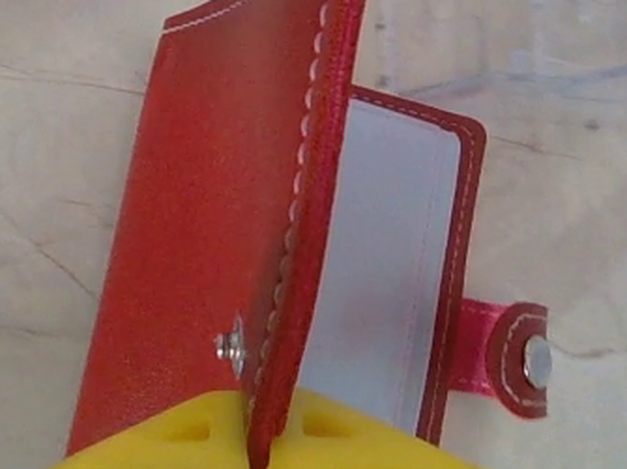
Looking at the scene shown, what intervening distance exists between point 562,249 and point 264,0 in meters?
0.117

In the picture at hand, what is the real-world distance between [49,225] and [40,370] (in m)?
0.029

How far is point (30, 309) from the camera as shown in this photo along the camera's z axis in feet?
0.467

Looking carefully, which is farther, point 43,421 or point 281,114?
point 43,421

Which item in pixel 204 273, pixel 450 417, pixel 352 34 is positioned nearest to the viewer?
pixel 352 34

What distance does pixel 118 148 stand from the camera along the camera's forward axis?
0.150 metres

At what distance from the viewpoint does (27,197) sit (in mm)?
142

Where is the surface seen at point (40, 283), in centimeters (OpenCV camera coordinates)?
(-5.4, 1.0, 14.3)

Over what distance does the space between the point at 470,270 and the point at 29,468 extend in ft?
0.351

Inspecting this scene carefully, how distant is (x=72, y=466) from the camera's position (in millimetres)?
72

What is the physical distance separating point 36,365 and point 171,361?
4.6 cm

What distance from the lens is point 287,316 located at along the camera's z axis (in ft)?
0.269

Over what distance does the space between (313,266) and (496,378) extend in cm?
9.5

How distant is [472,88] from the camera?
184mm

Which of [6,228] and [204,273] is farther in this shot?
[6,228]

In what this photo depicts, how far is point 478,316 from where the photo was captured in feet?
0.554

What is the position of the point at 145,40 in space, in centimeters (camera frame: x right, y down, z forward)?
(-3.6, -4.2, 15.2)

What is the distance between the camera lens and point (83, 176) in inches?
5.77

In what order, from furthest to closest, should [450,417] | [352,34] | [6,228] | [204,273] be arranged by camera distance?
1. [450,417]
2. [6,228]
3. [204,273]
4. [352,34]

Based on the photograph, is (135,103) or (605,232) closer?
(135,103)

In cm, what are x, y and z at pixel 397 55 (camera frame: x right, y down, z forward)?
(2.0, -4.3, 17.6)

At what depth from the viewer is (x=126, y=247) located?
135 millimetres

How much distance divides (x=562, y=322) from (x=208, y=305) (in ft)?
0.385
